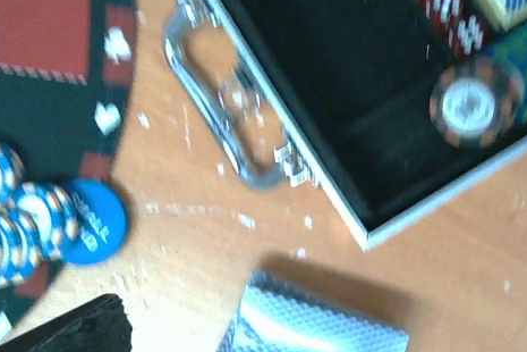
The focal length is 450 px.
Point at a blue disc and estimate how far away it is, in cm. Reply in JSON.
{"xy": [99, 206], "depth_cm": 24.3}
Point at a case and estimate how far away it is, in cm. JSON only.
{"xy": [338, 45], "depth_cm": 24.2}
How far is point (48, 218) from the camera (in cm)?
23.5
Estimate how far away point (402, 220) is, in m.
0.214
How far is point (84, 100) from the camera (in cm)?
24.9
